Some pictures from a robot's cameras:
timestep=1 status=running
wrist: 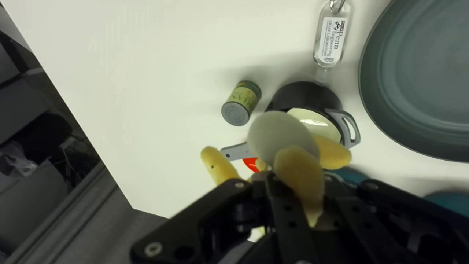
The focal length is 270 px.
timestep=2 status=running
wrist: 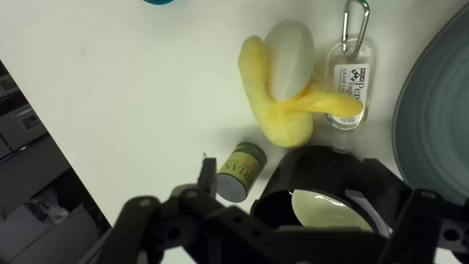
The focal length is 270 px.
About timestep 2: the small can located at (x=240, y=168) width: 0.04 m
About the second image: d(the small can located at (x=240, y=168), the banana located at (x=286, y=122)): 0.09 m
